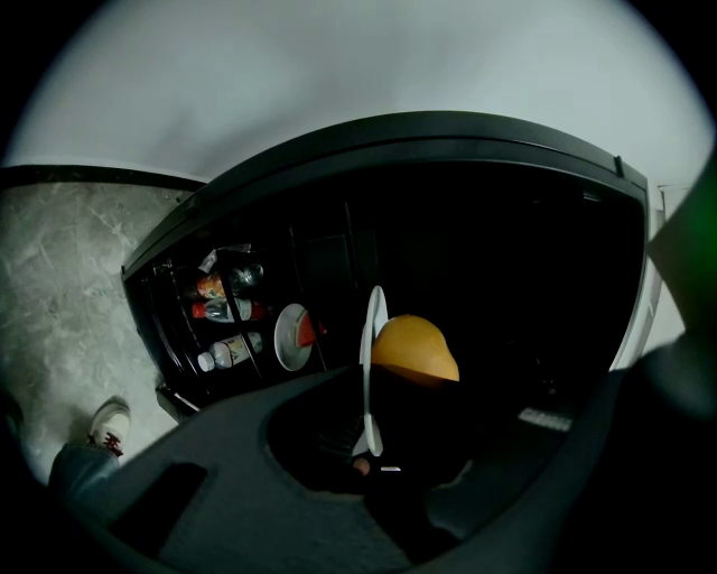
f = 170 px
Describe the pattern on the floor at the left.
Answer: Grey with pale, marble-like veins
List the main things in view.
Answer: Bottles, white dish with something red, yellow-orange round item, dark container, shoe
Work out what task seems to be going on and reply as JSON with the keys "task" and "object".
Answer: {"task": "handling an item in or over a dark open container", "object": "large round yellow-orange item"}
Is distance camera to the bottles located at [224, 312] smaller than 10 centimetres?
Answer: Nope.
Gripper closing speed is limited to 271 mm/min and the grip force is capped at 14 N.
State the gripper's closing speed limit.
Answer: 271 mm/min
